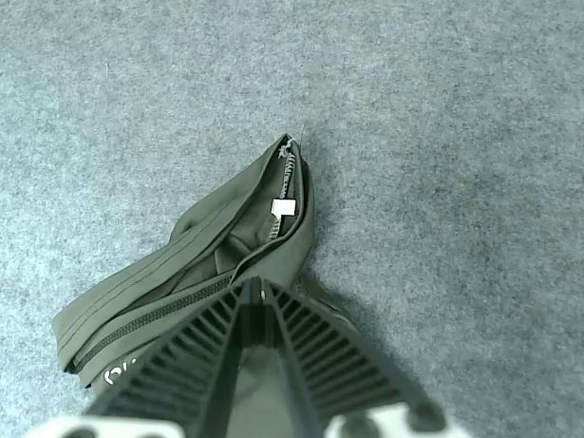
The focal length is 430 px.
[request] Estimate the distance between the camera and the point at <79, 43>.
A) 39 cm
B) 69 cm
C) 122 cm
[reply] A)
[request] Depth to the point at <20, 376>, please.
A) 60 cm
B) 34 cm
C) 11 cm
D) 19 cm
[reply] B)
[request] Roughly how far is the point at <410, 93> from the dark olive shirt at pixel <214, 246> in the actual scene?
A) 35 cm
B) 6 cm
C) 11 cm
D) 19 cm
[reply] D)
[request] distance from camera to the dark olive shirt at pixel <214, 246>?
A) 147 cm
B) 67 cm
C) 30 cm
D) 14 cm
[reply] C)
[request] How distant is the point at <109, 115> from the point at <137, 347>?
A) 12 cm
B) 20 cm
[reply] B)
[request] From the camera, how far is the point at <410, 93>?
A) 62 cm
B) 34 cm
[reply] B)
